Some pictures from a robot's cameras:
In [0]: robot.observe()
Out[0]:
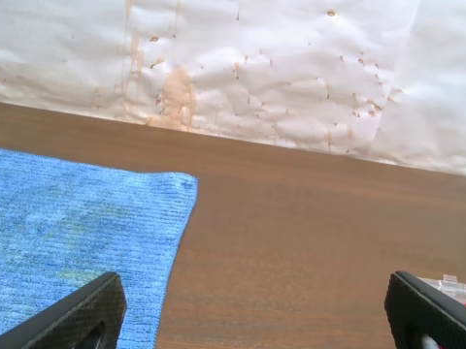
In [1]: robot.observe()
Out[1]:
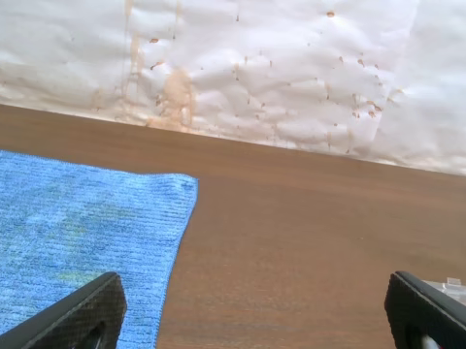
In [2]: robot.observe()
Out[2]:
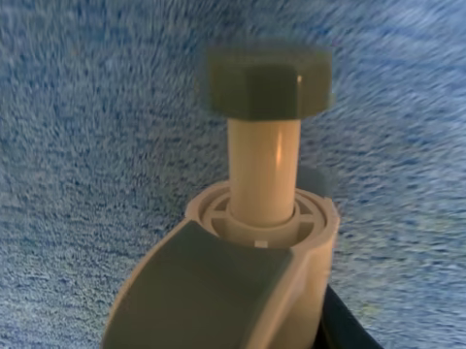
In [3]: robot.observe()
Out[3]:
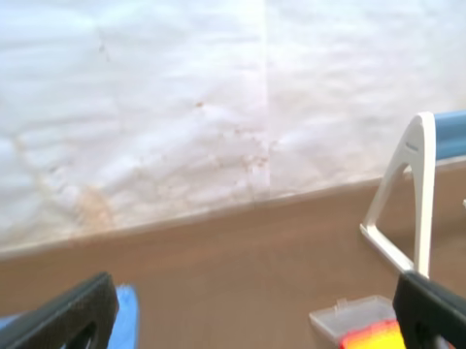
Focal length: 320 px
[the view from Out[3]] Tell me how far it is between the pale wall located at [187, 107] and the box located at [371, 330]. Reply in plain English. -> Estimated: 49.0 cm.
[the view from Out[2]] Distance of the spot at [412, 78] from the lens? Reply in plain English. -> Its depth is about 9.3 cm.
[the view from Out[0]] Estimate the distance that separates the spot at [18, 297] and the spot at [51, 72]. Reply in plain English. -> Straight line: 45.5 cm.
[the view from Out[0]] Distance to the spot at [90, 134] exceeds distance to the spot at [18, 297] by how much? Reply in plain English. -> I'd say 28.0 cm.
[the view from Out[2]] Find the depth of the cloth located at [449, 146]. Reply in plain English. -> Somewhere near 9.8 cm.
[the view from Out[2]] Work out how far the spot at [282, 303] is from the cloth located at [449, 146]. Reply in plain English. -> Best guess: 7.9 cm.
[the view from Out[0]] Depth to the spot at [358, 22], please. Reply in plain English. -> It's about 52.5 cm away.
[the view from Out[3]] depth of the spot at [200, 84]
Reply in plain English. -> It's about 62.3 cm away.
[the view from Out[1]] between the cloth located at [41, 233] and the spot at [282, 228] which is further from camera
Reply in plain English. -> It would be the spot at [282, 228].
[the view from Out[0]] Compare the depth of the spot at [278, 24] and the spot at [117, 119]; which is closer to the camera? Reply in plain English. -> The spot at [278, 24] is closer to the camera.
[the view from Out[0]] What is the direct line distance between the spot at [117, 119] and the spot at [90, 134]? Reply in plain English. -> It's about 8.4 cm.
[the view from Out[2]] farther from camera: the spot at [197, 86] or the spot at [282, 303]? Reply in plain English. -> I think the spot at [197, 86].
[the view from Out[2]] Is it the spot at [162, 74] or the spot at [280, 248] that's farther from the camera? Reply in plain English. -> The spot at [162, 74] is further away.
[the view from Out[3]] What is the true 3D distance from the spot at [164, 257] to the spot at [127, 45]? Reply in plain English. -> About 39.6 cm apart.
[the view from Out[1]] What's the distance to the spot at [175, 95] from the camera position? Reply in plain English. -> It's 59.4 cm away.
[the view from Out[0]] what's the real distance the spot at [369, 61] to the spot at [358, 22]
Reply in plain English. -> About 6.9 cm, straight-line.
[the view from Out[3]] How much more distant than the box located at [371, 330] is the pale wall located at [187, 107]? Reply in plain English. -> About 24.9 cm.
